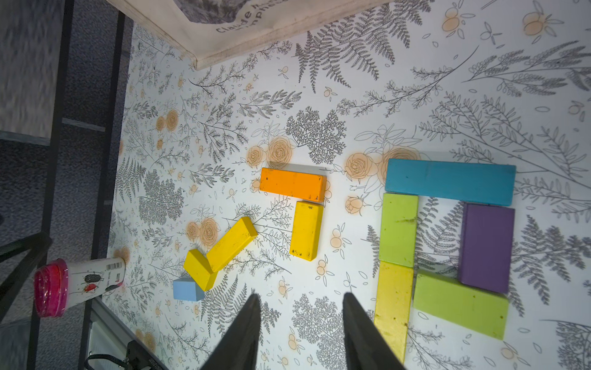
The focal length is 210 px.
**What side-to-side motion aligns the claw with the teal block at (449,186) (cm)? Just the number. Count right as positive.**
12.6

**Does the TCP fall short of the teal block at (449,186) after 7cm along its heading? Return a boolean.**
True

**From the gripper's perspective, how far above or below its aim is the teal block at (449,186) (cm)? Just the number. Count down as positive.**
-1.0

